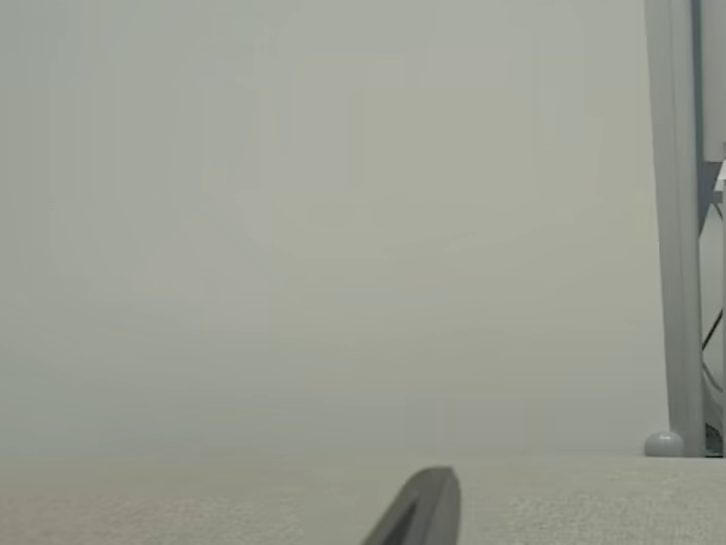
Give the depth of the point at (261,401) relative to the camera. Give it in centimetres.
By my estimate, the point at (261,401) is 85.1 cm from the camera.
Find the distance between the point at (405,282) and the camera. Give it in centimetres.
The depth of the point at (405,282) is 75.3 cm.
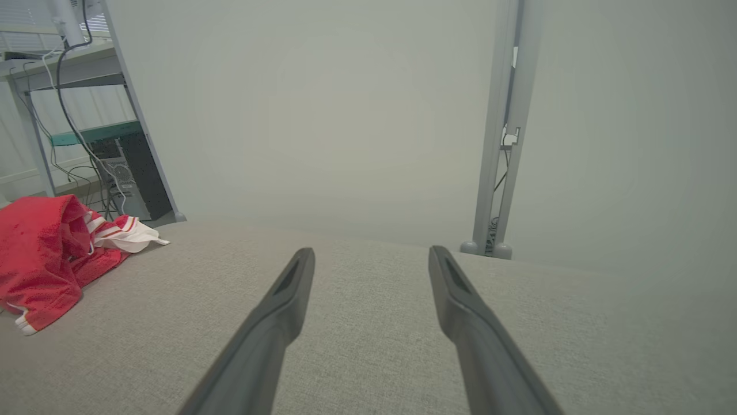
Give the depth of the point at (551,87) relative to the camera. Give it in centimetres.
By my estimate, the point at (551,87) is 50.5 cm from the camera.
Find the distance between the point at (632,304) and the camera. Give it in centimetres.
The depth of the point at (632,304) is 29.4 cm.
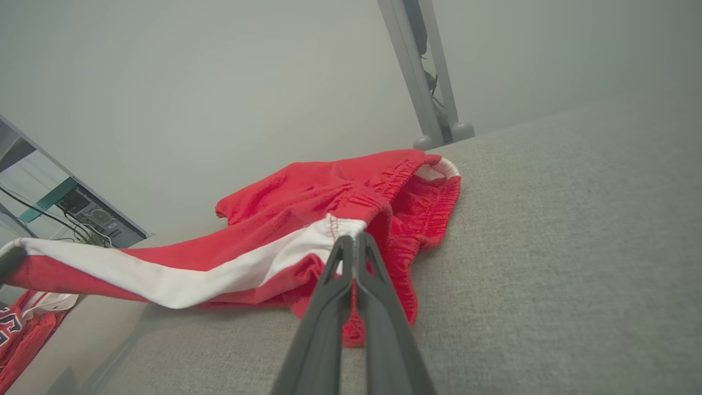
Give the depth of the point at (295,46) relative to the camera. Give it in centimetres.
By my estimate, the point at (295,46) is 46.2 cm from the camera.
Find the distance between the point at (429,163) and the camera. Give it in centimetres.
The depth of the point at (429,163) is 18.0 cm.
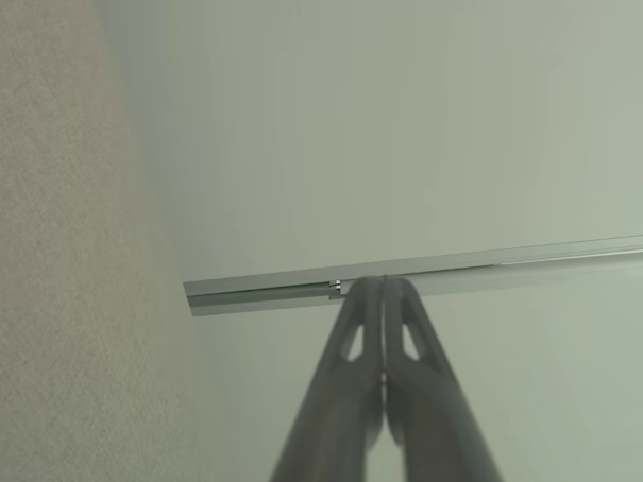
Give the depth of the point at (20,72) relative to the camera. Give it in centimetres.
By my estimate, the point at (20,72) is 27.6 cm from the camera.
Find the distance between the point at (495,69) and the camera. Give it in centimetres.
The depth of the point at (495,69) is 66.0 cm.
